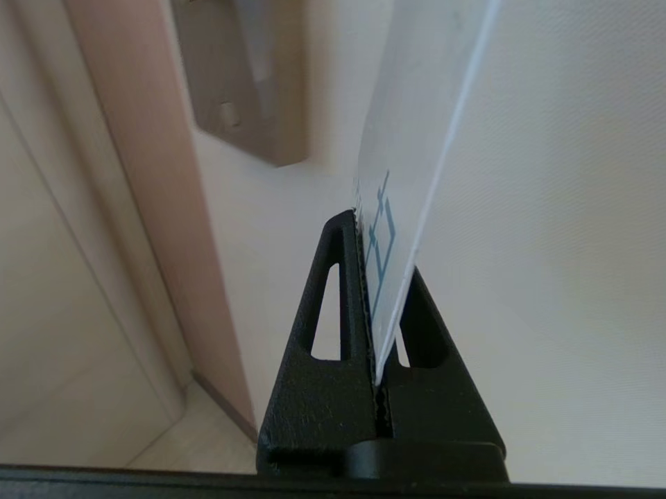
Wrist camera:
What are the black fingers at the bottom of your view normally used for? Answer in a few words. Gripping and holding objects
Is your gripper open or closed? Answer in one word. Closed
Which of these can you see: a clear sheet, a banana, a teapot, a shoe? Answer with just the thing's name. Sheet
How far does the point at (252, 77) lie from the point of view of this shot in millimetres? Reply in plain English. 219 mm from the camera.
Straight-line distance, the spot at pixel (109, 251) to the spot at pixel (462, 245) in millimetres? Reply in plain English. I get 607 mm.
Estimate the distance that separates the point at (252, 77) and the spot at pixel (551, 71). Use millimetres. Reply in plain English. Straight line: 135 mm.
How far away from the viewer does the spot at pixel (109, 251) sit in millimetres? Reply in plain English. Depth: 669 mm.
